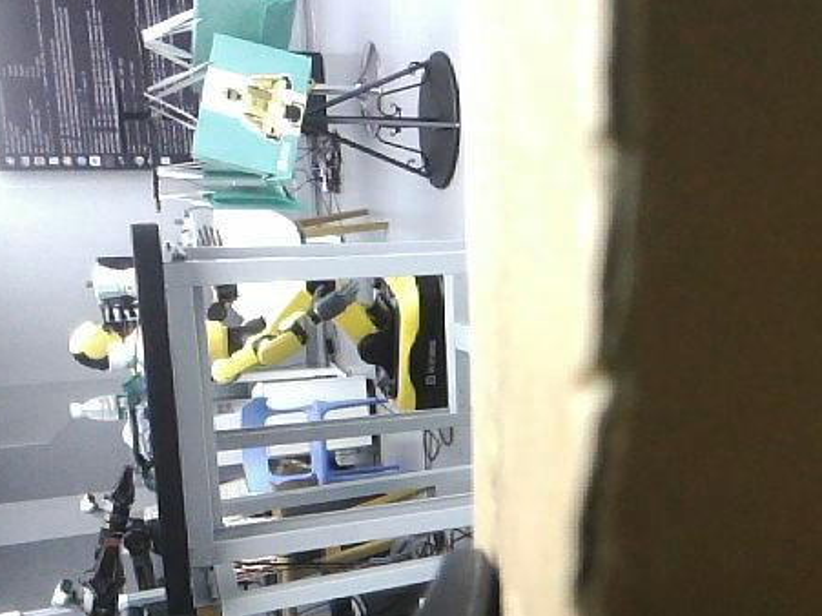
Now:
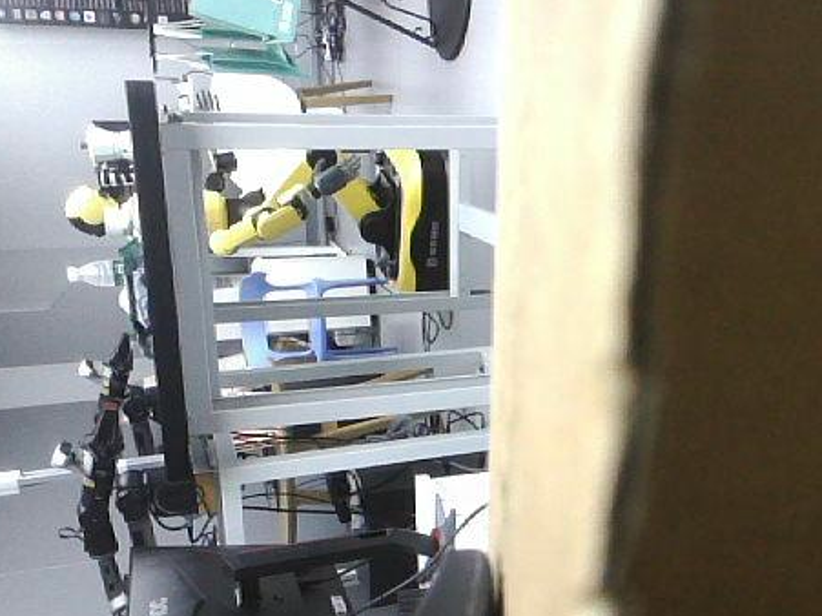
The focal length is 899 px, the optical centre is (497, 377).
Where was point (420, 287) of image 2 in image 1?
[419, 404]
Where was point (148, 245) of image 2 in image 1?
[151, 377]
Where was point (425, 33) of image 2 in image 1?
[418, 165]
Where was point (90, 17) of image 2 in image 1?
[96, 161]
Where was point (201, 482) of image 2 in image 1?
[202, 615]
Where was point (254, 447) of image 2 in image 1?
[255, 575]
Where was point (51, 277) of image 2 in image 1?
[54, 413]
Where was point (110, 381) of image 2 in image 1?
[111, 515]
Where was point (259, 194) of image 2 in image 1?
[260, 321]
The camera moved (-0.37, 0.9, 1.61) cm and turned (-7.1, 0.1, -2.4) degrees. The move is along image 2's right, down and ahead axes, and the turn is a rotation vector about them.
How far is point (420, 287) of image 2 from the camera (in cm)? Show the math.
Same point in image 1: (419, 404)
Lens distortion: small
Without the rotation = (419, 404) rotated by (7.1, -0.1, 2.4) degrees = (418, 289)
Shift in x = 418 - 420 = -2 px, too small to triangulate
Estimated depth: about 344.1 cm
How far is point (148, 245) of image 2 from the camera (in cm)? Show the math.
Same point in image 1: (151, 377)
Lens distortion: small
Without the rotation = (151, 377) rotated by (7.1, -0.1, 2.4) degrees = (149, 250)
Shift in y = 250 - 245 = 5 px, too small to triangulate
Estimated depth: about 162.7 cm
